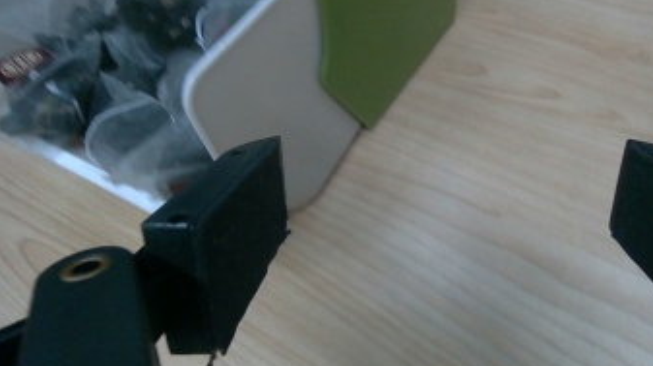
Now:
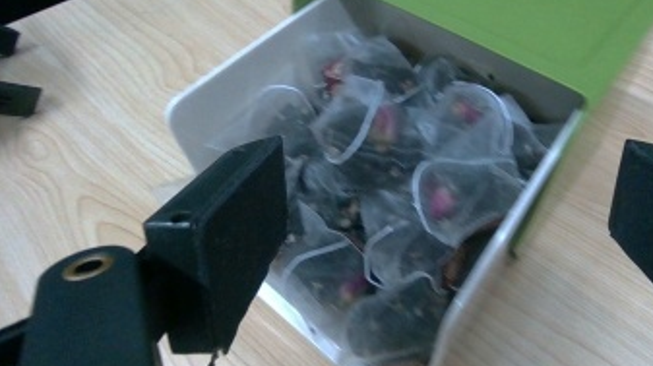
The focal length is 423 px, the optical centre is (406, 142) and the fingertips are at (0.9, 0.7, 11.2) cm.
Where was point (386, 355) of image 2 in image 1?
[174, 171]
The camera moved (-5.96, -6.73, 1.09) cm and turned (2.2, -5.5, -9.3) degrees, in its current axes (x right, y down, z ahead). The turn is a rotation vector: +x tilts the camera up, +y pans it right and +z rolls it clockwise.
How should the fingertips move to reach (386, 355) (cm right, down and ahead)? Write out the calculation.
Match in image 1: (174, 171)
Lens distortion: small
Without the rotation = (174, 171) rotated by (-2.2, 5.5, 9.3) degrees = (221, 153)
Disparity in y = 153 - 355 = -202 px
Pixels from centre = 153 - 142 = 11 px
Depth = (focal length · move down - pixels from centre · move ahead) / disparity = (423 · (-6.73) - 11 · 1.09) / (-202) = (-2846.79 - 11.99) / (-202) = -2858.78 / (-202) = 14.2 cm
Right of the camera = (x - centre x) · depth / focal length = (386 - 406) · 14.2 / 423 = -0.7 cm
Down from the camera = (y - centre y) · depth / focal length = (355 - 142) · 14.2 / 423 = 7.2 cm
From the fingertips = (right, down, depth) - fingertips = (-0.7, 7.2, 14.2) - (0.9, 0.7, 11.2) = (-1.6, 6.5, 3.0) cm
Would closing now pinch that exact spot? no
